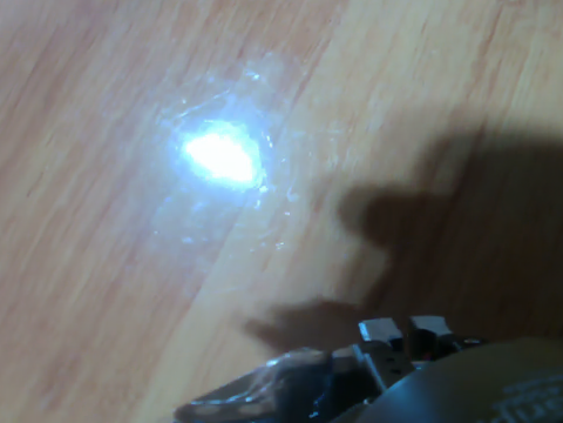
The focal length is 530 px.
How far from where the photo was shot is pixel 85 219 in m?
0.27

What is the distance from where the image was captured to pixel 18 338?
0.890ft

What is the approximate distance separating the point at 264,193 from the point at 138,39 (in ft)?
0.31

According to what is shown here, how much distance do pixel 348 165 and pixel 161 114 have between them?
96 millimetres

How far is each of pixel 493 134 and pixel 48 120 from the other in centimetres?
22.0

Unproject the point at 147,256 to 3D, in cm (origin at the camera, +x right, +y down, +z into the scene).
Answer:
(-6.7, 2.3, 26.9)

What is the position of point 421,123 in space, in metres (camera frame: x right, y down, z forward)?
(0.071, -0.044, 0.265)

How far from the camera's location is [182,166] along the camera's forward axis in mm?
266

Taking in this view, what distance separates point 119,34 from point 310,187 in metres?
0.12

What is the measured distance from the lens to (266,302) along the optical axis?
27.0cm

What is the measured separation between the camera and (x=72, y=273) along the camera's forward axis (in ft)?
0.88

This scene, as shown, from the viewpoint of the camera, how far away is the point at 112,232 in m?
0.27

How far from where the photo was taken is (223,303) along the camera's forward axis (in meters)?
0.27

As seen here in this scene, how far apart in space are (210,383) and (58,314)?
0.272 ft

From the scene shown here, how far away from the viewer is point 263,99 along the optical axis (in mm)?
264

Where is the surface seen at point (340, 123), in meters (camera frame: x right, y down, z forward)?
(0.030, -0.044, 0.265)

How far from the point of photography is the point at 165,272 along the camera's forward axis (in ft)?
0.88

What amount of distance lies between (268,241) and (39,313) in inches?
4.64
